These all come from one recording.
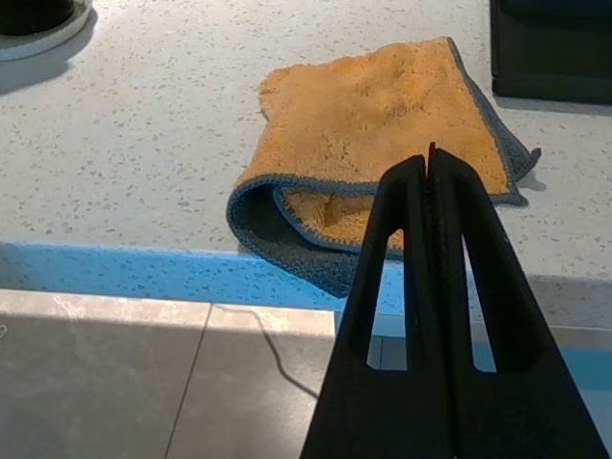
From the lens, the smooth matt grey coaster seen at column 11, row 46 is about 42.9 cm away.
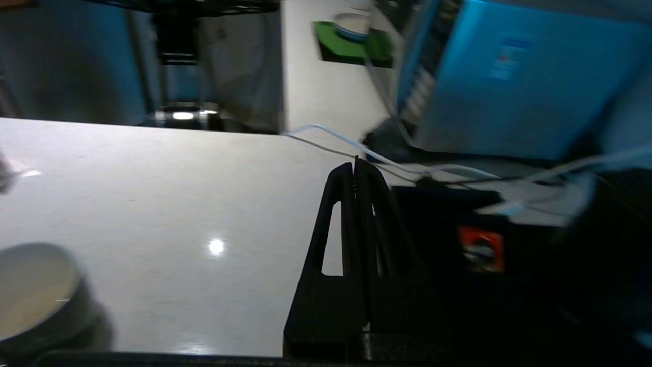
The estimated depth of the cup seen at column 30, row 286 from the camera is 28.0 cm.
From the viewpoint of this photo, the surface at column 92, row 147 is 53.4 cm away.
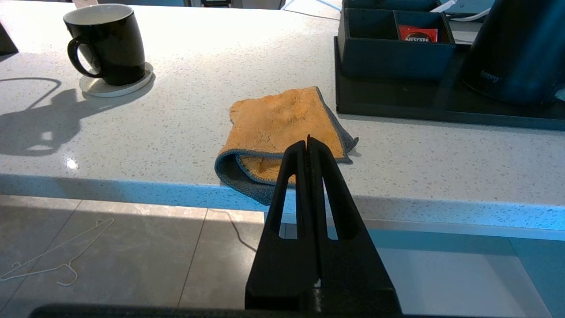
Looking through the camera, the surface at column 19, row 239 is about 120.4 cm away.
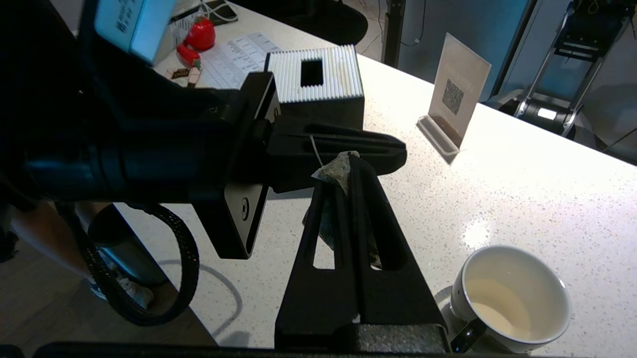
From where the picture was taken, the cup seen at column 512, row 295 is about 32.0 cm away.
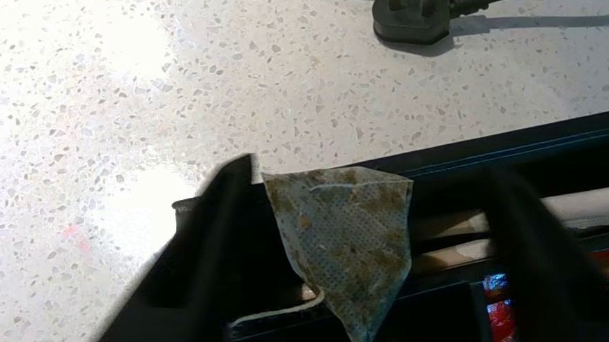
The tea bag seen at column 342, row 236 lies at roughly 11.7 cm from the camera.
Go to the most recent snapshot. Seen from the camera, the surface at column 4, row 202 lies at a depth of 22.4 cm.
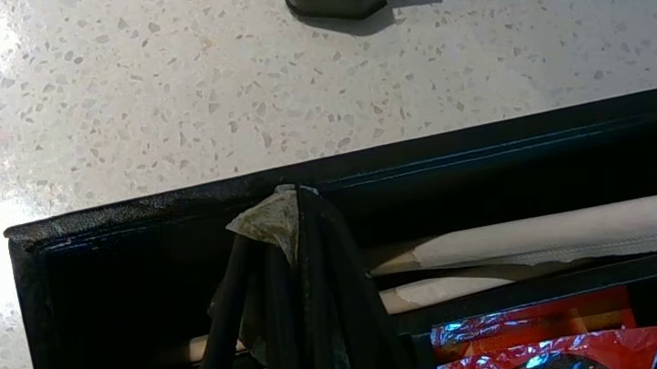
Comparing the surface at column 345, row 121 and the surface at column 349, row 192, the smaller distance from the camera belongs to the surface at column 349, row 192.
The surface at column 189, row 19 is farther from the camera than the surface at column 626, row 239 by 8.1 cm.
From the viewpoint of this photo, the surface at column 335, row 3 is 23.6 cm away.
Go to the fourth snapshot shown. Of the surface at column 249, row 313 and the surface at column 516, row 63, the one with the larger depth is the surface at column 516, row 63.
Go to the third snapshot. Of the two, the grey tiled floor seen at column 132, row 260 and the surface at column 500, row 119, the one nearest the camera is the surface at column 500, row 119.
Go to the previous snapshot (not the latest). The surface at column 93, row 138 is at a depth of 23.2 cm.
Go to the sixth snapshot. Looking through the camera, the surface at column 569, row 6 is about 27.3 cm away.
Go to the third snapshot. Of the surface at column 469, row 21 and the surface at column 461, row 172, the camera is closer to the surface at column 461, row 172.
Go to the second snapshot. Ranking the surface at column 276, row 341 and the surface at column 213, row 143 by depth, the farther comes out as the surface at column 213, row 143.
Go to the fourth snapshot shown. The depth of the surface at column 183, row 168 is 16.2 cm.
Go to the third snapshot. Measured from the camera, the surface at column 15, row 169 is 30.6 cm away.
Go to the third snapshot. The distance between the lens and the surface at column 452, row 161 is 32.4 cm.
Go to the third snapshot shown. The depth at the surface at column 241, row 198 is 29.9 cm.
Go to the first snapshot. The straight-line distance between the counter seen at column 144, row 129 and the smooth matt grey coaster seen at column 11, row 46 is 13.4 cm.
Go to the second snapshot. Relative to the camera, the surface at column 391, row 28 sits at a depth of 74.7 cm.
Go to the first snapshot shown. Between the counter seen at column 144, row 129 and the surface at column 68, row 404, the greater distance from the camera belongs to the surface at column 68, row 404.
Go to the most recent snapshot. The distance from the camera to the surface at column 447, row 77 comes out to 25.1 cm.
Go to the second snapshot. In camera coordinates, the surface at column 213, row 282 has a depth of 39.5 cm.
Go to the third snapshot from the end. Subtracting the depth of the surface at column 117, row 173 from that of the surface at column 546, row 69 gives 111.8 cm.
